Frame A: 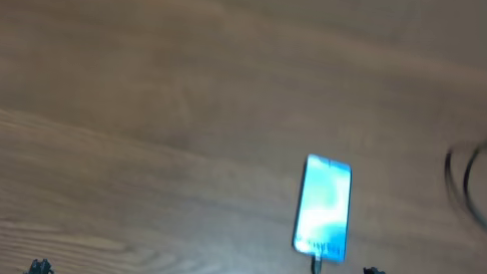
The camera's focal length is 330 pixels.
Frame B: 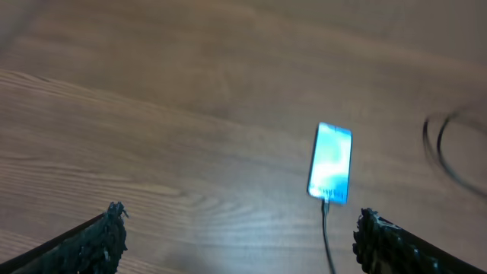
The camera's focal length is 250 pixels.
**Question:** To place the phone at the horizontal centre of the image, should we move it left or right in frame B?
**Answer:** left

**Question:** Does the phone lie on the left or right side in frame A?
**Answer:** right

